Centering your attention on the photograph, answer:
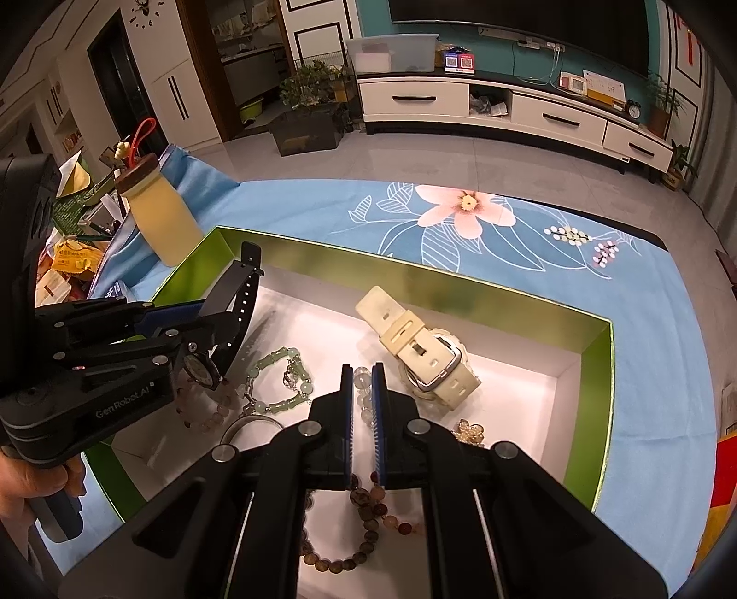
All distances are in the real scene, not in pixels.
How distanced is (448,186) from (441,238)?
0.986m

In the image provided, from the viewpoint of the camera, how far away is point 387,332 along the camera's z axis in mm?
137

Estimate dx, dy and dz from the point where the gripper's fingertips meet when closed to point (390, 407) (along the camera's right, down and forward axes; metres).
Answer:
(0.007, -0.001, -0.041)

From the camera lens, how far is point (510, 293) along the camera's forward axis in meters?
0.123

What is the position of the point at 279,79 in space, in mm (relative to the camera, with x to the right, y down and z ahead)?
(-1031, -2676, 2556)

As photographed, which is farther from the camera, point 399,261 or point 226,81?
point 226,81

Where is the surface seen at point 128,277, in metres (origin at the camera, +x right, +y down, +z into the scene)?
(-0.311, -0.030, 0.278)

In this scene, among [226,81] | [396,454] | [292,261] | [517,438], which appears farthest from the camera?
[226,81]

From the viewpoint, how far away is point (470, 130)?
4.342ft

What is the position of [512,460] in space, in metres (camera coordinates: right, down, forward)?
(0.038, 0.041, 0.057)

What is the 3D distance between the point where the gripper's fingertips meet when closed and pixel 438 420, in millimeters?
64

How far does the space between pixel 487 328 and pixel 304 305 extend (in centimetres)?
14.0

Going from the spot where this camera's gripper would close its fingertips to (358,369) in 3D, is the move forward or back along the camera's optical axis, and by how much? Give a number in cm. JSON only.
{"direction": "forward", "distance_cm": 5.5}

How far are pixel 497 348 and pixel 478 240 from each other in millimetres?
127

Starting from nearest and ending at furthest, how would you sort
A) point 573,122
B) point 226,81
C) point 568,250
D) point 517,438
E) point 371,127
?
1. point 517,438
2. point 568,250
3. point 573,122
4. point 371,127
5. point 226,81

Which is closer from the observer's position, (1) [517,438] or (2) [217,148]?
(1) [517,438]

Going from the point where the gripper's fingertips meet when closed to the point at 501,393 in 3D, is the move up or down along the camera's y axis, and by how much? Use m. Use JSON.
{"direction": "down", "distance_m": 0.024}

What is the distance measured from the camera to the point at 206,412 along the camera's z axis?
17.8 centimetres

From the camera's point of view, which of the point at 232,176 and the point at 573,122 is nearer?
the point at 573,122

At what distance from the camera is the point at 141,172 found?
21.1 centimetres

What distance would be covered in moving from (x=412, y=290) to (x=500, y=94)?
1.665m

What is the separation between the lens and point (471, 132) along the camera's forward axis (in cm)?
133.2

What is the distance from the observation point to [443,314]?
15.9 cm

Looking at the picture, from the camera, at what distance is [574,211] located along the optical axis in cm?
26.3

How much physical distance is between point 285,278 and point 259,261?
0.033 m

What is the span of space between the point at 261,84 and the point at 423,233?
3.347 meters

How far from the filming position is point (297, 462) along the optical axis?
62 millimetres
